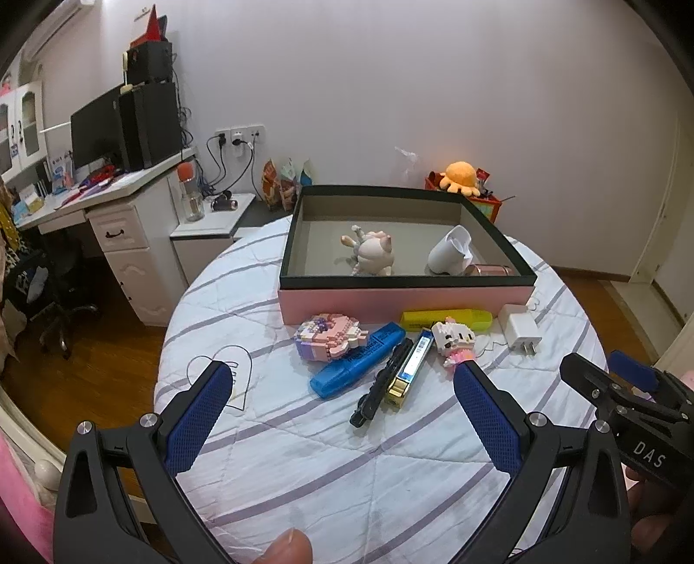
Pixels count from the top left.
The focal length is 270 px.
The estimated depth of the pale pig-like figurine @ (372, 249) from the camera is 0.282 meters.
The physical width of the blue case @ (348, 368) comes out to 0.023 meters.
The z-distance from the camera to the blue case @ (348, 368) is 0.211 meters.
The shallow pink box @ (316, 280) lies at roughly 0.234 meters from the camera.
